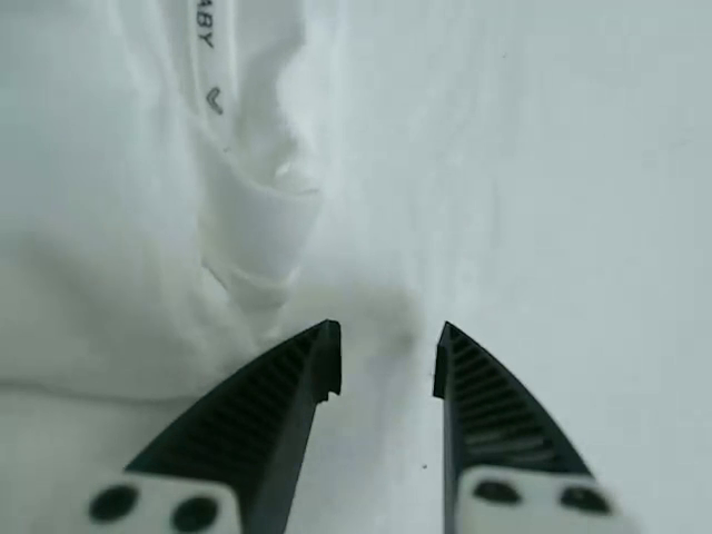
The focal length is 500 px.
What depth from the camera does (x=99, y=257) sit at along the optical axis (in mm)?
120

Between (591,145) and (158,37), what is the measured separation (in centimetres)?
11.7

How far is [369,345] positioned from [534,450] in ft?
0.18

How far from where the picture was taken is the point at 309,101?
128 mm

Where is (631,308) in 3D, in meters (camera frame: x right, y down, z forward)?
(0.077, 0.012, 0.146)

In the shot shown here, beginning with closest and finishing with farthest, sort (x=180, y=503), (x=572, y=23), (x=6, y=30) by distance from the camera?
(x=180, y=503) < (x=6, y=30) < (x=572, y=23)

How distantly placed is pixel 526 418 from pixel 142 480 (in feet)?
0.22

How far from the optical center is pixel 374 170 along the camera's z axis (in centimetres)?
13.2

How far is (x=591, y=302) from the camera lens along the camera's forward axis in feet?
0.47

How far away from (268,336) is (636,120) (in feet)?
0.39

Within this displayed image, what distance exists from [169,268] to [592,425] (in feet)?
0.41

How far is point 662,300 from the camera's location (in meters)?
0.15

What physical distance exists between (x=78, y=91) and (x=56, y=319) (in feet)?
0.18

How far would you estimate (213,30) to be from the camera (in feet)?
0.41

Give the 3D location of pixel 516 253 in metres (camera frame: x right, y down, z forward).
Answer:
(0.042, -0.004, 0.139)

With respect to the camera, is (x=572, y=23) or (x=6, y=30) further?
(x=572, y=23)

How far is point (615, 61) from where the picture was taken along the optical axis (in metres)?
0.14

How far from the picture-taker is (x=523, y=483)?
0.08 metres

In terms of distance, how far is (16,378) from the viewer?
0.390 ft

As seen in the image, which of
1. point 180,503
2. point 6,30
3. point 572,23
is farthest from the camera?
point 572,23

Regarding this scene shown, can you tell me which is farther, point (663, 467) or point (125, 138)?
point (663, 467)

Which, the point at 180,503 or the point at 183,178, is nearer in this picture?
the point at 180,503

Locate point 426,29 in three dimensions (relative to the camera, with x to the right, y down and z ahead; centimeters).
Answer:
(1.6, -6.3, 13.3)
